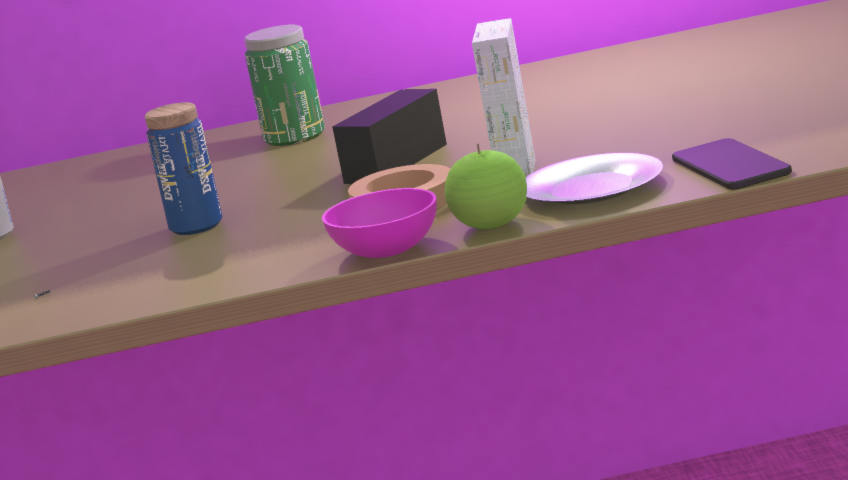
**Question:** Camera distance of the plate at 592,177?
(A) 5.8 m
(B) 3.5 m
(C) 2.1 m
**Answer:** (C) 2.1 m

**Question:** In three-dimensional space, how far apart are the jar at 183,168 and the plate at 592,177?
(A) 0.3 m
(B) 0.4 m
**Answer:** (B) 0.4 m

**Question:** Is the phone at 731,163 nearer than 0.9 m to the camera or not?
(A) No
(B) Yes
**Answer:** (A) No

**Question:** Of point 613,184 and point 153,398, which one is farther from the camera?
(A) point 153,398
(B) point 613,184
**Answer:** (A) point 153,398

